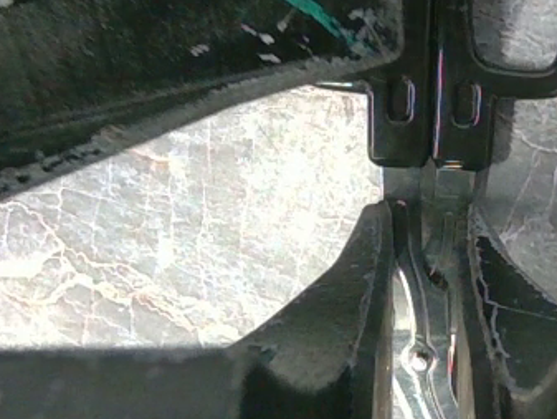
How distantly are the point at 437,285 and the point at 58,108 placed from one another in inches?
2.22

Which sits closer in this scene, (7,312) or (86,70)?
(86,70)

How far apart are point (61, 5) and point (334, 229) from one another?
0.09 metres

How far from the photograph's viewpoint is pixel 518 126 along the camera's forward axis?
141mm

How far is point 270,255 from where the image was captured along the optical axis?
177 millimetres

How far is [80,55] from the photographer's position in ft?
0.33

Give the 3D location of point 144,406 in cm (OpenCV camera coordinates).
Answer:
(-0.6, 0.9, 3.6)

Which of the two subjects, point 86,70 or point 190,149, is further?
point 190,149

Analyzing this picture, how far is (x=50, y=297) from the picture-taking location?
211mm

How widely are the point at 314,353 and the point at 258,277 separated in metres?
0.10

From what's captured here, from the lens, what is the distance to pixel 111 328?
204mm

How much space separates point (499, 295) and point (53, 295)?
0.482ft

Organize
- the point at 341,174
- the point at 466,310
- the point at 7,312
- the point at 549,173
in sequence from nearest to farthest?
the point at 466,310
the point at 549,173
the point at 341,174
the point at 7,312

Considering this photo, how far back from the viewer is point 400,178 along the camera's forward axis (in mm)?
150

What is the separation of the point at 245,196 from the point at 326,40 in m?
0.07

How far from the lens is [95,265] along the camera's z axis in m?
0.20

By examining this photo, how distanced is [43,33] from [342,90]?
0.07 metres

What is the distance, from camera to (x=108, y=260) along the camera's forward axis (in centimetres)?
19.9

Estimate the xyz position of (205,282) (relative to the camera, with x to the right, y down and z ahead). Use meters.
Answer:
(-0.017, 0.018, 0.187)

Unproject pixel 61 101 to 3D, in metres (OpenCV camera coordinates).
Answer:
(-0.028, -0.015, 0.103)

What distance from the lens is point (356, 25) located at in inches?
4.53

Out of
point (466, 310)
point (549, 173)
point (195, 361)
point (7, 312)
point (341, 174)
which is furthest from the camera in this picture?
point (7, 312)
